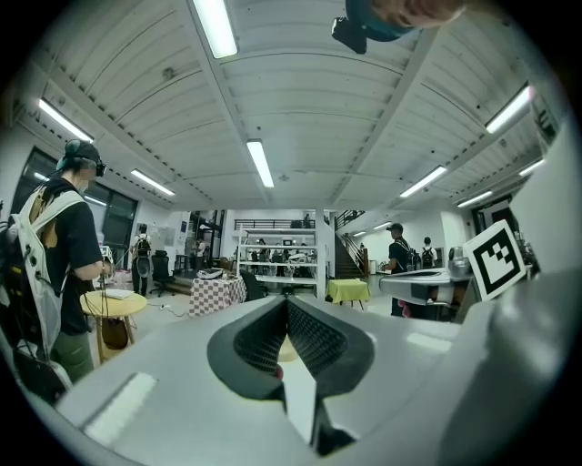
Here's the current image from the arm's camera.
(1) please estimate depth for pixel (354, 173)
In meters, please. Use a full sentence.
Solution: In camera coordinates, pixel (354, 173) has a depth of 2.49 m.
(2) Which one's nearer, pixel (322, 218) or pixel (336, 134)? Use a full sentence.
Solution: Of pixel (322, 218) and pixel (336, 134), the camera is closer to pixel (336, 134).
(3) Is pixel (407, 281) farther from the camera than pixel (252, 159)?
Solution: no
